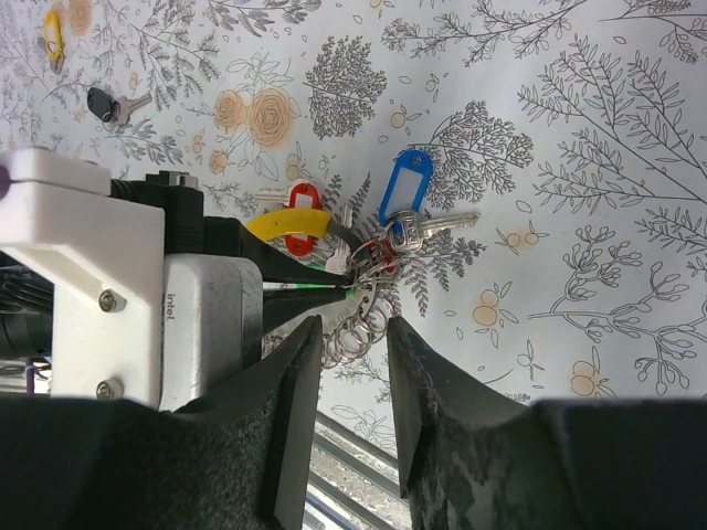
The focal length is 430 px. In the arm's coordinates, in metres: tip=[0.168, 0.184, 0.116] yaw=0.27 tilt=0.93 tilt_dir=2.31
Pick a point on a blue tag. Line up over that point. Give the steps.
Blue tag: at (411, 177)
Going straight down, the gripper lands at: (355, 323)
Error right in the picture ~ -0.027 m (measured parallel to the ground, though from here the point appears right of the landing spot)
Error up in the picture ~ 0.064 m
Picture right, in the arm's axes = (cos(yaw), sin(yaw)) = (cos(0.27), sin(0.27)) = (0.964, 0.267)
Picture up, in the arm's axes = (-sin(yaw), cos(yaw)) = (-0.267, 0.964)
Move = error right * picture right + error up * picture up = -0.027 * (0.964, 0.267) + 0.064 * (-0.267, 0.964) = (-0.043, 0.054) m
New position = tip + move = (0.168, 0.184) + (-0.043, 0.054) = (0.125, 0.238) m
Distance to move = sqrt((-0.043)**2 + 0.054**2) = 0.069 m
Lined up to begin with (within 0.02 m)? 0.069 >= 0.02, so no
